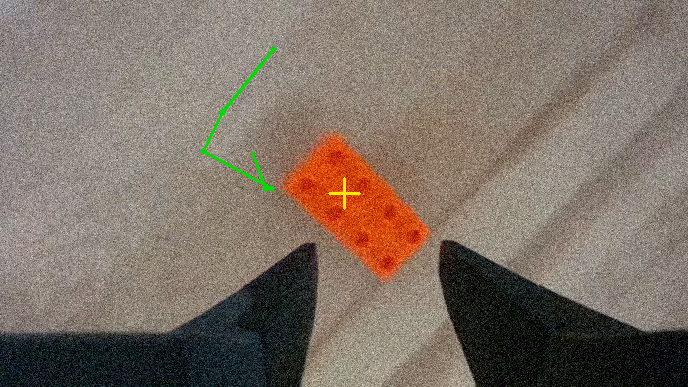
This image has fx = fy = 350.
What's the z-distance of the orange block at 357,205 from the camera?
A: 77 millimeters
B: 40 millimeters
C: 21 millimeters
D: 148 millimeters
D

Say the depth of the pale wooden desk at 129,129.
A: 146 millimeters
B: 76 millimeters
A

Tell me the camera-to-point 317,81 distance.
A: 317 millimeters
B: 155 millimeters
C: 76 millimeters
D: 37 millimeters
B

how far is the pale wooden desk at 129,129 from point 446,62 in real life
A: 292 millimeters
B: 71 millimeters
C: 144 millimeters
C

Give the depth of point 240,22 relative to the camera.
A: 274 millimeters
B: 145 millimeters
B

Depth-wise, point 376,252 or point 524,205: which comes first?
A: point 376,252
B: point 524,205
A

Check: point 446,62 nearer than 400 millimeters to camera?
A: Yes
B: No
A

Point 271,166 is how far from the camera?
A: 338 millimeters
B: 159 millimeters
B

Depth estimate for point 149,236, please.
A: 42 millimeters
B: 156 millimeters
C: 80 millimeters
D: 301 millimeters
B

